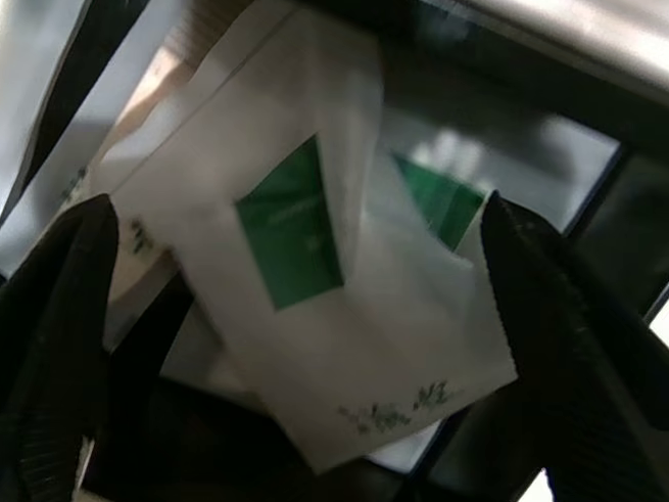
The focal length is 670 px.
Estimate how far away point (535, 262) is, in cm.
11.3
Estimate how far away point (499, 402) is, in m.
0.148
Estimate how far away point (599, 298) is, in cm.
10.4
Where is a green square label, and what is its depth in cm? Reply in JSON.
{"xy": [284, 207], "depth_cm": 14.0}
